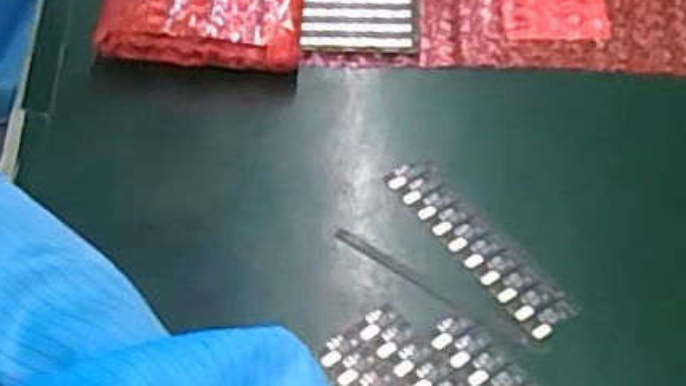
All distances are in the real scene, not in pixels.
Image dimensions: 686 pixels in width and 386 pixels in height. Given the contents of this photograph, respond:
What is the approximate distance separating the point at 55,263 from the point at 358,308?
130mm

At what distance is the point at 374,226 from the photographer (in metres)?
0.398

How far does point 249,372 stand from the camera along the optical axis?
10.86 inches

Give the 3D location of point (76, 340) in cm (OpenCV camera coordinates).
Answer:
(-8.4, 4.6, 27.5)

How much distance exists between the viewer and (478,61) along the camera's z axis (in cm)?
46.1

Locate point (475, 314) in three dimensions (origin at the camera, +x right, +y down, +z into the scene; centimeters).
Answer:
(5.4, 5.0, 37.4)

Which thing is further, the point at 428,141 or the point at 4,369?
the point at 428,141

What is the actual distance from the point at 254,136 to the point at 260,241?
6.2 cm

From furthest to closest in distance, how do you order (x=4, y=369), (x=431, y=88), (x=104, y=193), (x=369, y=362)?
(x=431, y=88) > (x=104, y=193) > (x=369, y=362) > (x=4, y=369)

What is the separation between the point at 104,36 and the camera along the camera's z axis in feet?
1.430

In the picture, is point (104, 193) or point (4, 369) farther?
point (104, 193)

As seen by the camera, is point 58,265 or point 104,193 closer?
point 58,265

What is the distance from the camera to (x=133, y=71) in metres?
0.455

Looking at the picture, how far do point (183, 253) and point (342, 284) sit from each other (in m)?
0.070

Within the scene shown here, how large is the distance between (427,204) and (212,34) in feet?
0.428

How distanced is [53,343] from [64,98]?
0.648 feet

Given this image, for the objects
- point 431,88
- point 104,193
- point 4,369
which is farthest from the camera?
point 431,88

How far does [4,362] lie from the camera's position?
10.78 inches

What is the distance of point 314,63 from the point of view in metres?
0.455

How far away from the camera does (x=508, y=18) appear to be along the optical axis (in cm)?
47.4

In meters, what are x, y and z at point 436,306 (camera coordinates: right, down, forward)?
(0.038, 0.047, 0.373)

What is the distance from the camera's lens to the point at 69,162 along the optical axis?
411 millimetres

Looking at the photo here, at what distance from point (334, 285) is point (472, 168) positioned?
0.282ft
